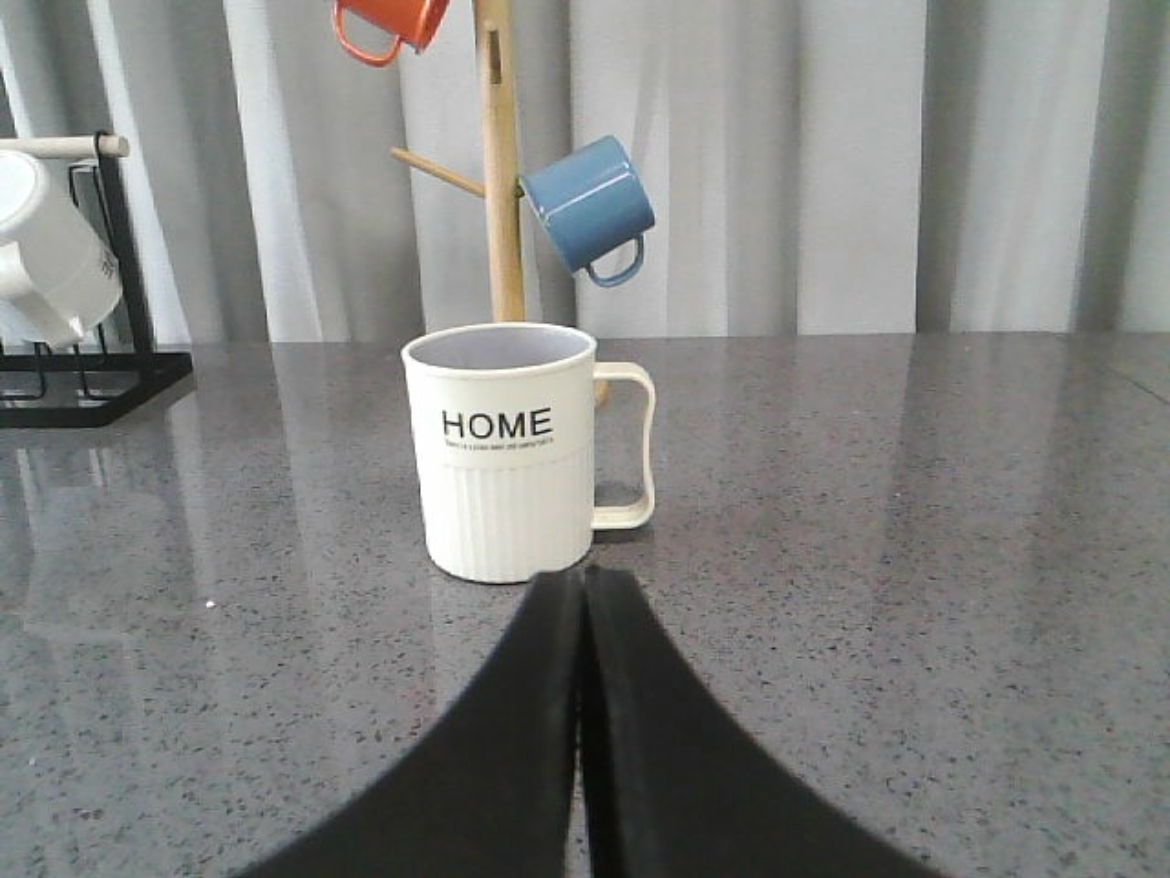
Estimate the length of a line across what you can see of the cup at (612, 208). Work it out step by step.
Real size ≈ 6.5 cm
Edges: (553, 238), (645, 193)
Apparent size = √((645 - 553)² + (238 - 193)²) = 102 px
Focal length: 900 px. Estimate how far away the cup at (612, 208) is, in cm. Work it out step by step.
Depth = focal length · real size / apparent size = 900 · 6.5 / 102 = 57.4 cm
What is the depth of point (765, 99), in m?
0.705
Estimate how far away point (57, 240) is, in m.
0.558
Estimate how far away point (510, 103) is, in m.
0.561
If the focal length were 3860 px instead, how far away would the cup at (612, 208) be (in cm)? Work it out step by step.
Depth = focal length · real size / apparent size = 3860 · 6.5 / 102 = 246.0 cm
